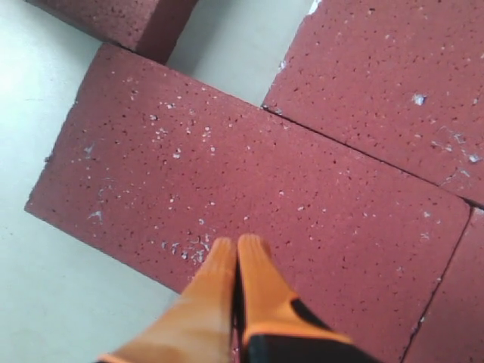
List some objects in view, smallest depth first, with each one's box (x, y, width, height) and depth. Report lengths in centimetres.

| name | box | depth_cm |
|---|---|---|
| red brick | [405, 209, 79, 154] | 19.8 |
| red brick | [265, 0, 219, 204] | 20.9 |
| red brick | [26, 45, 443, 316] | 22.8 |
| red brick | [27, 0, 170, 63] | 24.0 |

